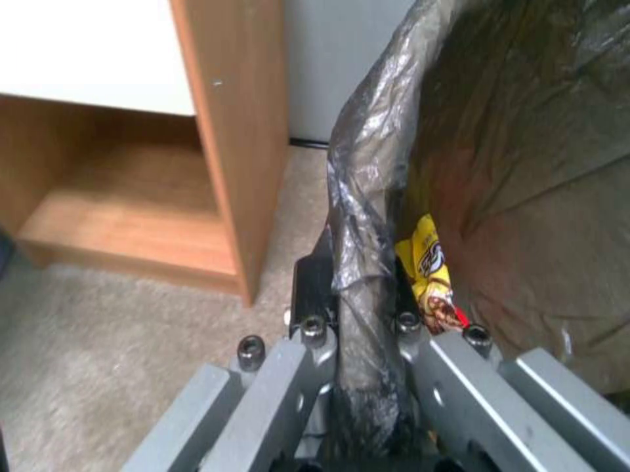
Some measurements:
Query: What is the true 3D distance from pixel (49, 387) to pixel (41, 269) (mm)? Return JSON.
Result: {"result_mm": 191}
Query: What is the true 3D distance from pixel (71, 159) to pixel (311, 71) (mm)? Return JSON.
Result: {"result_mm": 487}
Query: What is the true 3D distance from pixel (221, 252) to pixel (84, 349) (mm)? Return JSON.
Result: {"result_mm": 254}
Query: Pixel (311, 71) is how far from the camera (mm)? Return JSON.
Result: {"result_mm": 630}
Query: Of the two, pixel (41, 269) and pixel (49, 387), which is closest to the camera? Return JSON.
Result: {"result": "pixel (49, 387)"}
Query: Could you estimate how much farther pixel (71, 159) is from the camera than pixel (84, 349) (mm)? Return JSON.
Result: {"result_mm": 104}
